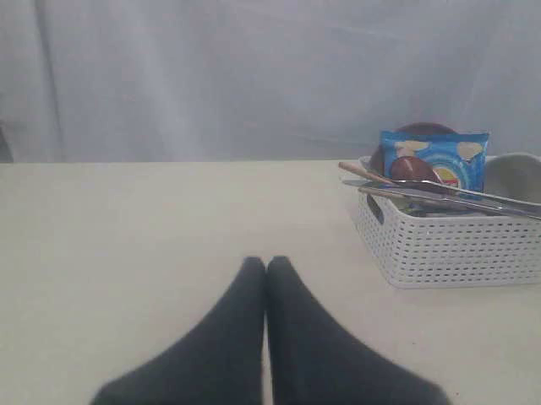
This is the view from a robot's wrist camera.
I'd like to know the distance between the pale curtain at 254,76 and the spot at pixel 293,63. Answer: Best guess: 7.3 centimetres.
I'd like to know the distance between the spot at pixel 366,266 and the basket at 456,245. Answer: Best guess: 10.4 centimetres.
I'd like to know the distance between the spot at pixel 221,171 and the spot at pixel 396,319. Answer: Best guess: 38.2 centimetres.
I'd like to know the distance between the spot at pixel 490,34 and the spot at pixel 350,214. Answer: Best guess: 44.0 centimetres.
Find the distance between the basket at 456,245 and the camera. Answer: Depth: 41.4 centimetres.
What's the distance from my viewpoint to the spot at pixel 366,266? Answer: Approximately 47.8 centimetres.
